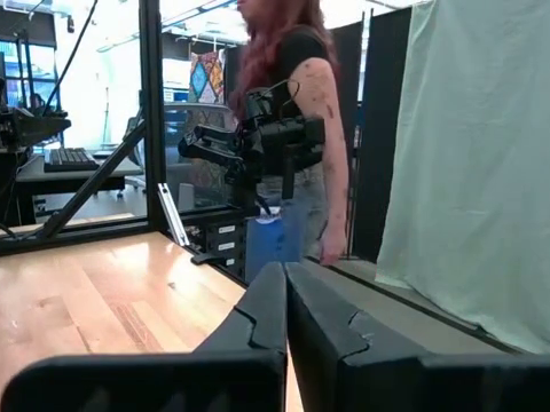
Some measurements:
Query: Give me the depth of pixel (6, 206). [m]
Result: Somewhere near 0.961 metres.
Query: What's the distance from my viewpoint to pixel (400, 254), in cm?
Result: 277.0 centimetres.
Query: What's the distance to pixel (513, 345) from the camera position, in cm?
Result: It's about 218.2 centimetres away.
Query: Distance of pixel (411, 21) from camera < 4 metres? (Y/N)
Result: Y
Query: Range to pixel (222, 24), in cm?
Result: I'd say 438.1 centimetres.
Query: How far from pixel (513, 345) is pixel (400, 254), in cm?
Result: Roughly 85.7 centimetres.
